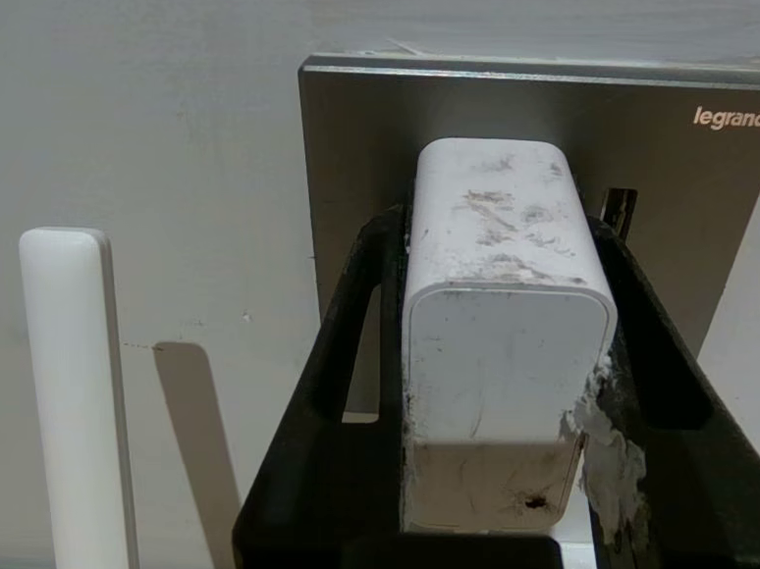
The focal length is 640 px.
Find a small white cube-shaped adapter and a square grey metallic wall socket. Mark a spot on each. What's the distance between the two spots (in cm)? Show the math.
Small white cube-shaped adapter: pixel (501, 311), depth ≈ 9.1 cm
Square grey metallic wall socket: pixel (683, 183), depth ≈ 12.4 cm
Gap in the image plane ≈ 4.5 cm
Depth gap = 12.4 − 9.1 = 3.3 cm
Total distance = √(gap in the image plane² + depth gap²) = √(4.5² + 3.3²) = 5.6 cm
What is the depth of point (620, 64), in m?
0.118
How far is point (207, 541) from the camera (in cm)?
20.6
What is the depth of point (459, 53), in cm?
11.9
